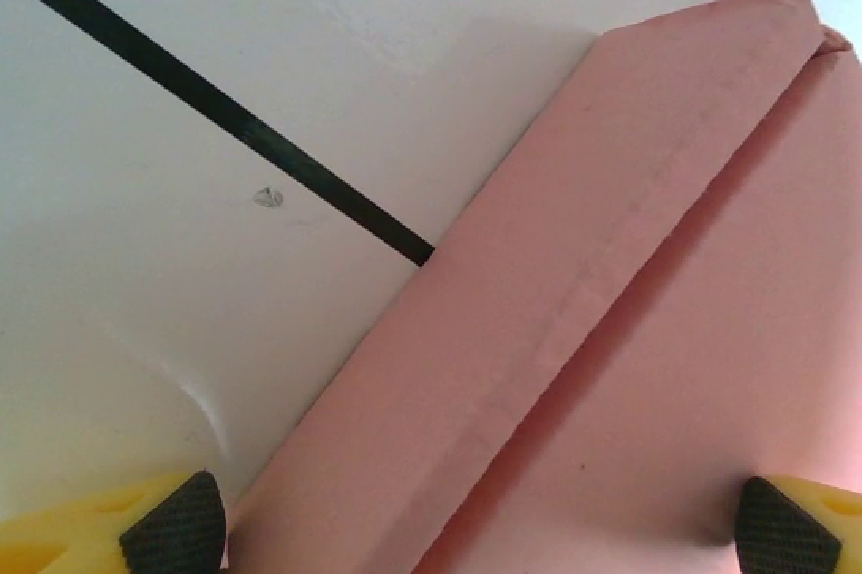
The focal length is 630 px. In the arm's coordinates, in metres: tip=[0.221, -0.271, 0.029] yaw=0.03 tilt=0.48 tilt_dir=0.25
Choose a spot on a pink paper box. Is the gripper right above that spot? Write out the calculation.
Pink paper box: pixel (703, 271)
Spot straight below the gripper: (479, 503)
Gap right in the image ≈ 0.022 m
Gap up in the image ≈ 0.038 m
Image right, in the arm's axes = (cos(yaw), sin(yaw)) = (cos(0.03), sin(0.03)) = (1.000, 0.030)
Image up, in the arm's axes = (-sin(yaw), cos(yaw)) = (-0.030, 1.000)
Move = gap right × image right + gap up × image up = 0.022 × (1.000, 0.030) + 0.038 × (-0.030, 1.000) = (0.021, 0.039) m
Target = tip + move = (0.221, -0.271) + (0.021, 0.039) = (0.242, -0.232) m
Distance to move = √(0.021² + 0.039²) = 0.044 m
Lined up (within 0.02 m)? 0.044 ≥ 0.02, so no
